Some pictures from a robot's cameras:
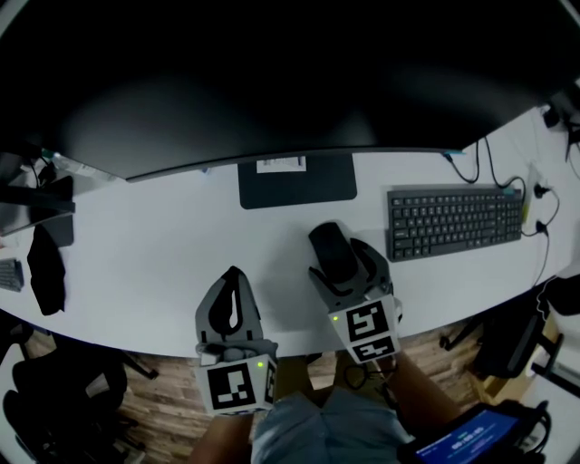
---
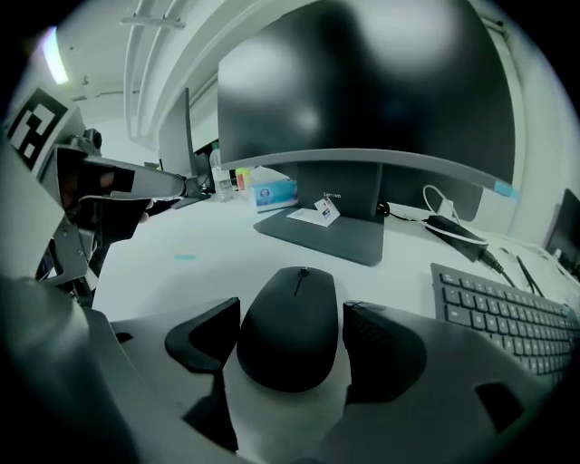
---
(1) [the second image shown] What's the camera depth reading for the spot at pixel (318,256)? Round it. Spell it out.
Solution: seventeen centimetres
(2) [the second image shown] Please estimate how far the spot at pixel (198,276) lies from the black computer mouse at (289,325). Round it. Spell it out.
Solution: thirteen centimetres
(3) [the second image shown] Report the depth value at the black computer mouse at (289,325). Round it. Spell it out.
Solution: eight centimetres
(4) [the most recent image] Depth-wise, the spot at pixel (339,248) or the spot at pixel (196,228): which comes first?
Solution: the spot at pixel (339,248)
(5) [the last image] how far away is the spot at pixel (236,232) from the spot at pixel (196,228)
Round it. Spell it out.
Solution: thirteen centimetres
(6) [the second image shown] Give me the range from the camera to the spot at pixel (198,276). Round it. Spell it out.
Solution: fifteen centimetres
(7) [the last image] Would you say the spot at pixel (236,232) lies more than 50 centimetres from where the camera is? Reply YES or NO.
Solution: NO
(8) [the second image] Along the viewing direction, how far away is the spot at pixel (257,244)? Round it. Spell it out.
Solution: twenty-one centimetres
